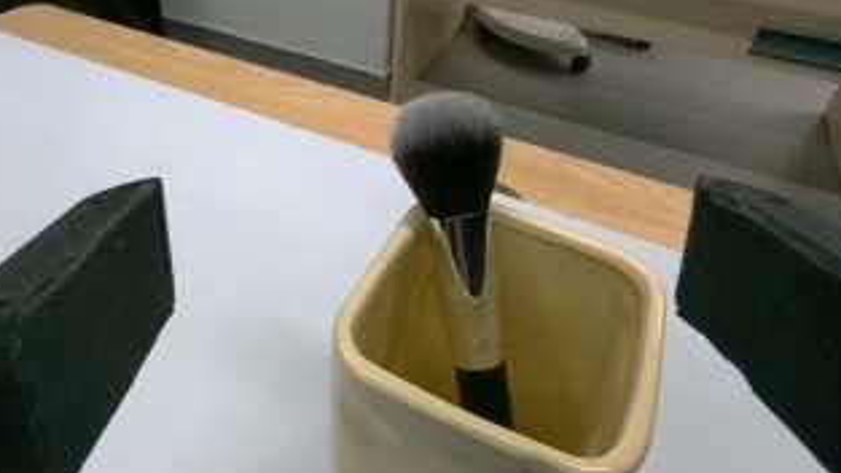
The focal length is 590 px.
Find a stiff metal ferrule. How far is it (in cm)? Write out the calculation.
Location: (460, 253)
Edge pixels: (459, 220), (480, 369)
Size in pixels = sqrt((480 - 459)^2 + (369 - 220)^2) = 150 px
Real size: about 4.8 cm
Distance = focal length * real size / size in pixels = 590 * 4.8 / 150 = 18.9 cm
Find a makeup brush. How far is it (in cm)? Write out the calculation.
Location: (450, 124)
Edge pixels: (444, 92), (454, 363)
Size in pixels = sqrt((454 - 444)^2 + (363 - 92)^2) = 271 px
Real size: about 8.7 cm
Distance = focal length * real size / size in pixels = 590 * 8.7 / 271 = 18.9 cm
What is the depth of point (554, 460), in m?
0.127
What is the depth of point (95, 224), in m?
0.076
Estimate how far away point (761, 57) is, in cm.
117.4
